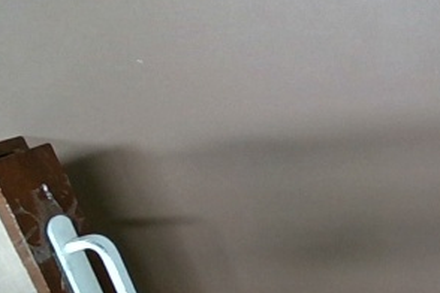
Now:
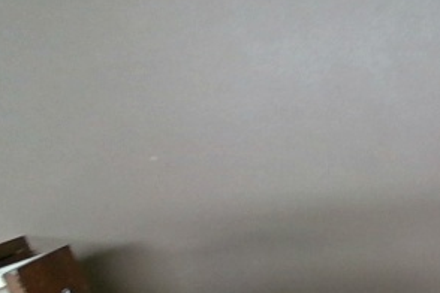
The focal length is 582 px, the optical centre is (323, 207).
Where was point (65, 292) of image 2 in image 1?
[43, 187]
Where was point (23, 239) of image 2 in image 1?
[21, 139]
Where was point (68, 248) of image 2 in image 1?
[49, 146]
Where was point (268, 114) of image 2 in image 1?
[251, 16]
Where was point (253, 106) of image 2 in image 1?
[236, 8]
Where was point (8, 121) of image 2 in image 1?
out of view
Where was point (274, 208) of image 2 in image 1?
[258, 113]
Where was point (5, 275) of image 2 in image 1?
out of view
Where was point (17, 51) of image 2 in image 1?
out of view
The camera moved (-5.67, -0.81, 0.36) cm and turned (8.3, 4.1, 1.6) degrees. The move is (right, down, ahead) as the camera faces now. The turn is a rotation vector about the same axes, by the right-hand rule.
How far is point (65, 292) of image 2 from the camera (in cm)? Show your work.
Match in image 1: (43, 187)
Lens distortion: small
Without the rotation = (43, 187) rotated by (-8.3, -4.1, -1.6) degrees = (-12, 281)
Shift in x = -12 - 65 = -77 px
Pixels from centre = -12 - 323 = -335 px
Depth = (focal length * move right - pixels from centre * move ahead) / shift = (582 * (-5.67) - (-335) * 0.36) / (-77) = (-3299.94 - (-120.6)) / (-77) = -3179.34 / (-77) = 41.3 cm
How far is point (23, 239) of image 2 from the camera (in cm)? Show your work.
Match in image 1: (21, 139)
Lens distortion: small
Without the rotation = (21, 139) rotated by (-8.3, -4.1, -1.6) degrees = (-33, 232)
Shift in x = -33 - 23 = -56 px
Pixels from centre = -33 - 323 = -356 px
Depth = (focal length * move right - pixels from centre * move ahead) / shift = (582 * (-5.67) - (-356) * 0.36) / (-56) = (-3299.94 - (-128.16)) / (-56) = -3171.78 / (-56) = 56.6 cm
